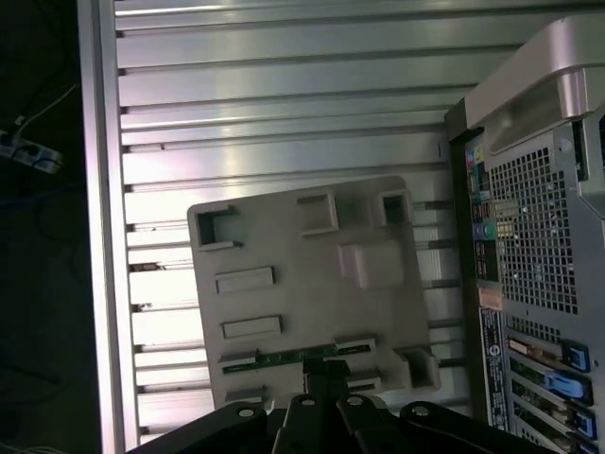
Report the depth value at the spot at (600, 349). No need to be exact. 22 centimetres
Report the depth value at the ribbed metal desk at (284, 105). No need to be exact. 38 centimetres
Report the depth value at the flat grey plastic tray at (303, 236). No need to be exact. 36 centimetres
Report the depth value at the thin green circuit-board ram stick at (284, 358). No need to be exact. 35 centimetres
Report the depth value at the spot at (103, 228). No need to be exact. 37 centimetres
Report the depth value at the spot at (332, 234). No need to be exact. 36 centimetres
